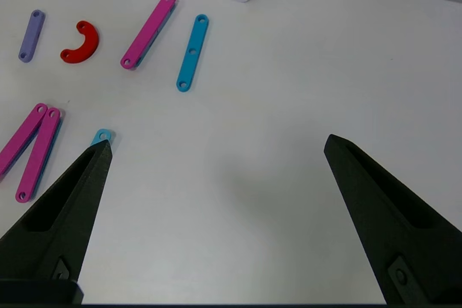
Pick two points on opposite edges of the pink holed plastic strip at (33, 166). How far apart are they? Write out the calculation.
Actual size ≈ 12.9 cm
Edges: (21, 202), (55, 108)
Size in pixels = √((55 - 21)² + (202 - 108)²) = 100 px
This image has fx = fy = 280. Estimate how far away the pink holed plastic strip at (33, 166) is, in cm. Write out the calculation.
Depth = focal length · actual size / size in pixels = 280 · 12.9 / 100 = 36.1 cm
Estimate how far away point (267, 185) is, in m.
0.324
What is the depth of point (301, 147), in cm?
33.1
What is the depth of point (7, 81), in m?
0.408
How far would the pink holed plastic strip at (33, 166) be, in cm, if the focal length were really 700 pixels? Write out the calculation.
Depth = focal length · actual size / size in pixels = 700 · 12.9 / 100 = 90.3 cm
